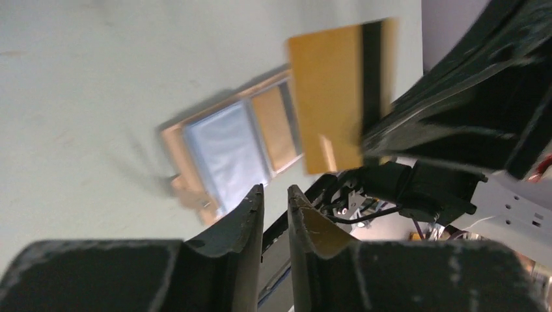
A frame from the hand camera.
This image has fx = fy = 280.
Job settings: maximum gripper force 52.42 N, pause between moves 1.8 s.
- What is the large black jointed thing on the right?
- Another robot arm
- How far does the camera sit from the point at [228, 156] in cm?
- The photo places the point at [228, 156] at a depth of 27 centimetres.
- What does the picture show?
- A wrist-camera view of black gripper fingers above a pale table, with a shallow wooden tray-like object, a blurry orange-yellow piece and another black robot arm nearby.
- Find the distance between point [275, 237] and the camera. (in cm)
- From the look of it, point [275, 237] is 34 centimetres from the camera.
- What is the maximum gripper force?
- The maximum gripper force is 52.42 N.
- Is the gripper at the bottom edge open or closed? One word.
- Open
